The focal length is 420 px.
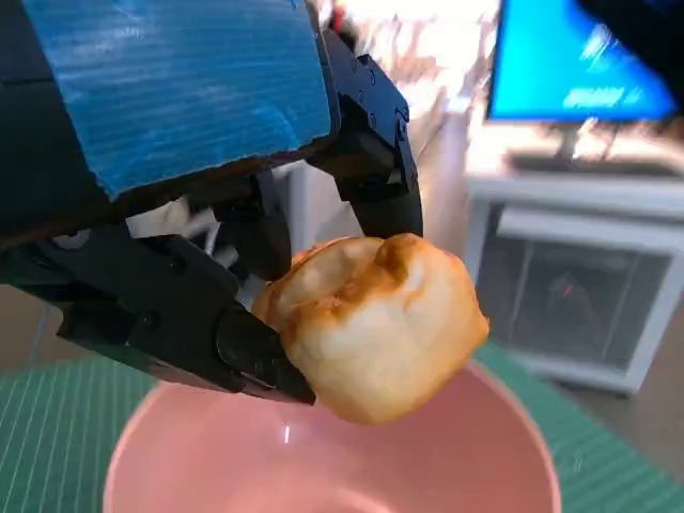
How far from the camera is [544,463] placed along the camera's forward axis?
19.3cm

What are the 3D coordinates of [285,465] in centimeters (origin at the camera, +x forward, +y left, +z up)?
(25.9, 3.4, -12.8)

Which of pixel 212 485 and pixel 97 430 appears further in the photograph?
pixel 97 430

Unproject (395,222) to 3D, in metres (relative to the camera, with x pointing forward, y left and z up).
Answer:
(0.154, -0.020, 0.013)

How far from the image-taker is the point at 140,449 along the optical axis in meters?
0.188

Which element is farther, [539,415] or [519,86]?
[519,86]

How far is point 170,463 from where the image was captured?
203 mm

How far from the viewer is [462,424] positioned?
23.6 centimetres

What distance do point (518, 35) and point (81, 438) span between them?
0.988m

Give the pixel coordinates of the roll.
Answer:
(374,322)

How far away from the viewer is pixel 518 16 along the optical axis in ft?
2.773

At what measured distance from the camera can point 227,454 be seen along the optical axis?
0.238 metres

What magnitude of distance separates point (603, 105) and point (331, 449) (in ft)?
3.208

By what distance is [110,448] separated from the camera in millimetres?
299

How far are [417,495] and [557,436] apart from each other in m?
0.153

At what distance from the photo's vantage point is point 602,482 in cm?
29.1

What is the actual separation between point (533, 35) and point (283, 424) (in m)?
0.928
